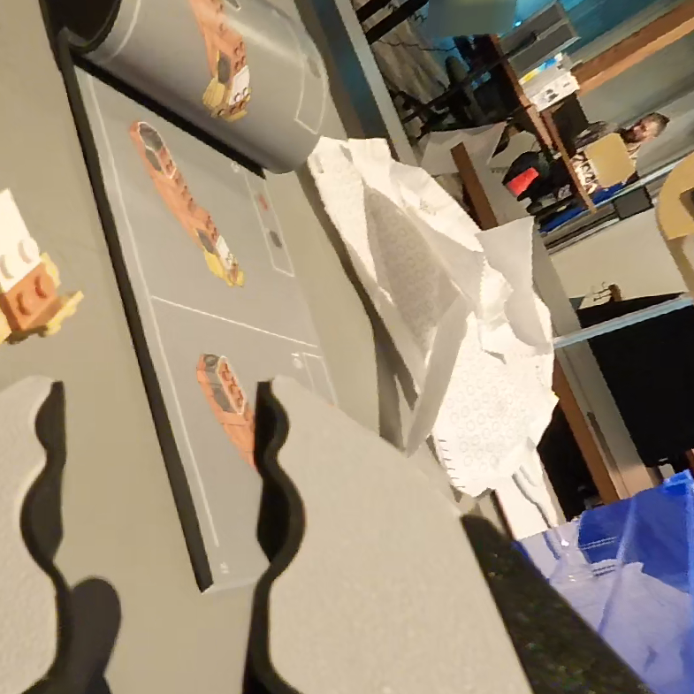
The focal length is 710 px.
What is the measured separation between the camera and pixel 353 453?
10.8cm

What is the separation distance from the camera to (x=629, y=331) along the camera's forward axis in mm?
2880

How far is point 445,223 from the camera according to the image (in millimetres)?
450

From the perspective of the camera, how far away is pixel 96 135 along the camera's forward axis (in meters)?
0.23

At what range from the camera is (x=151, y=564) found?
0.17 m
